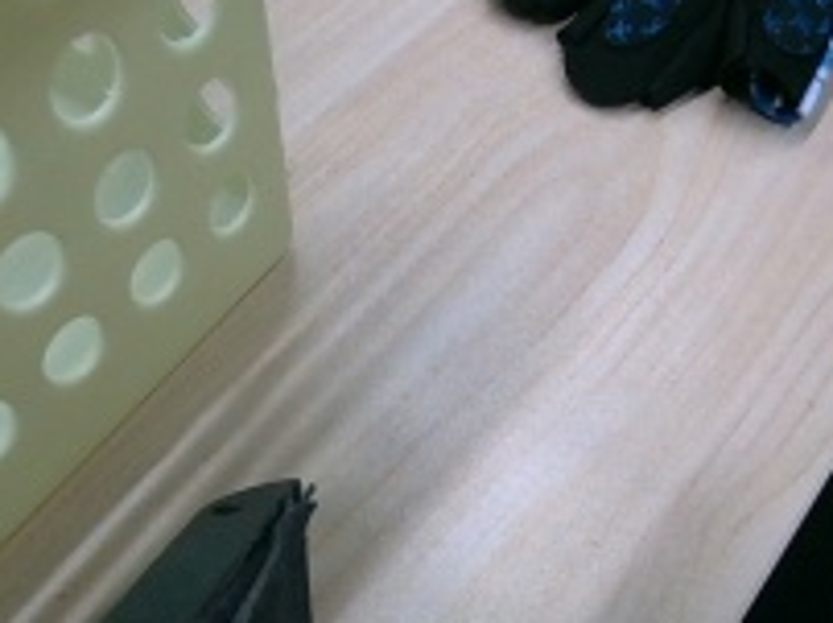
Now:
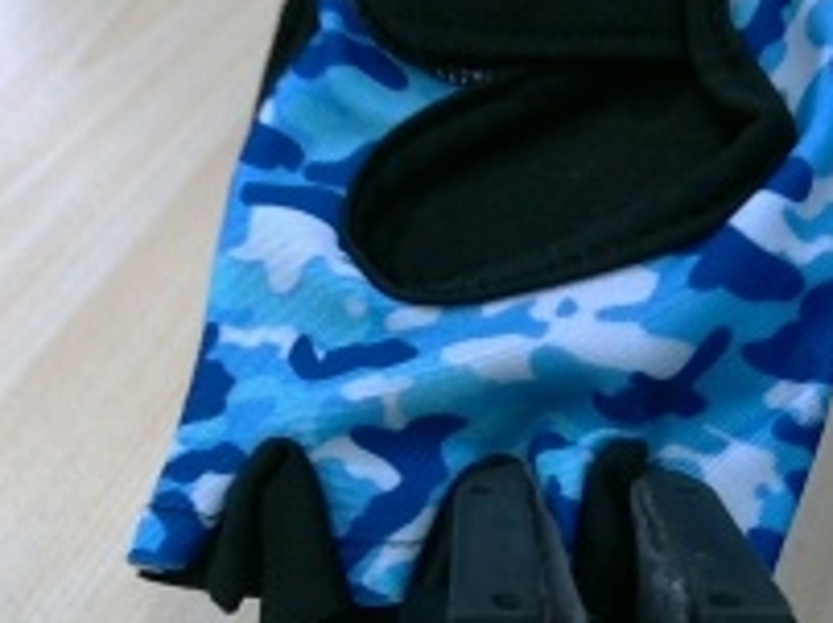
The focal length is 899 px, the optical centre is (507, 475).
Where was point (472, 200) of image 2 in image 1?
out of view
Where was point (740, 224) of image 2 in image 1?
out of view
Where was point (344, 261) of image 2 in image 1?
out of view
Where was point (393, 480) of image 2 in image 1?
out of view
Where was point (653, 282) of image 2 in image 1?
out of view
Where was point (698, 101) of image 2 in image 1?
out of view
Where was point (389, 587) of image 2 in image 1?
out of view
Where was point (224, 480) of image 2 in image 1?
out of view
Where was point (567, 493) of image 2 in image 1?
out of view
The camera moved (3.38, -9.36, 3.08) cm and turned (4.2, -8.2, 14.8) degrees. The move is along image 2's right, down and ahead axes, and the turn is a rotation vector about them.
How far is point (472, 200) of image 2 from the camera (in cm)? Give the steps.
Match in image 1: out of view, so can't triangulate
Estimated depth ≈ 10.5 cm
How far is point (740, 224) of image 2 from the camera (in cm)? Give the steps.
Match in image 1: out of view, so can't triangulate
Estimated depth ≈ 9.2 cm
